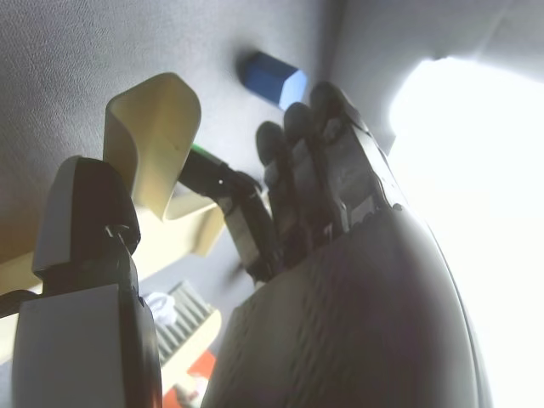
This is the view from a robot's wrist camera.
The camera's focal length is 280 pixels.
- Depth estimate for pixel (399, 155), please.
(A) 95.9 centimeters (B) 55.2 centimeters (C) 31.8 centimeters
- (C)
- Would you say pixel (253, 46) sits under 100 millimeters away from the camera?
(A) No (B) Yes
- (A)
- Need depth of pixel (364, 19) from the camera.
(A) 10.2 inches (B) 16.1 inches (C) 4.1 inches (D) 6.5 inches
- (A)
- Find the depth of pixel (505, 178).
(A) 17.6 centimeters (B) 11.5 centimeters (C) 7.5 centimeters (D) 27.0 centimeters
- (D)
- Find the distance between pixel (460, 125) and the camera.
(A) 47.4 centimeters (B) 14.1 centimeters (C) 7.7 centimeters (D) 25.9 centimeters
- (D)
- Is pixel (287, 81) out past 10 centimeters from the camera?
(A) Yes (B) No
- (A)
